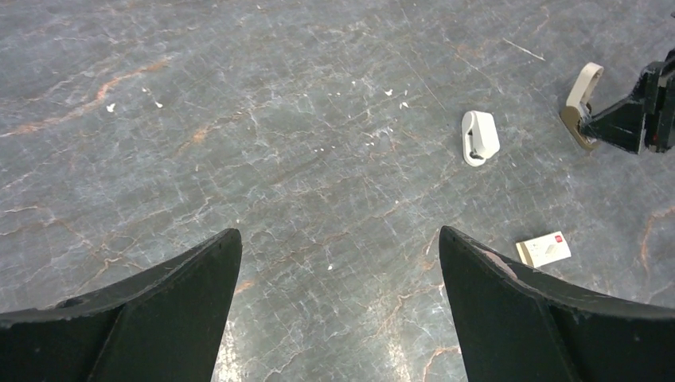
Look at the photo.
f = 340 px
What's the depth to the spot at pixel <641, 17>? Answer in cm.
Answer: 56
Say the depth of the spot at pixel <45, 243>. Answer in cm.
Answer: 32
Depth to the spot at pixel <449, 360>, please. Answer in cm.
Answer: 35
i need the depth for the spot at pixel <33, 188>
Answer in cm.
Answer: 33
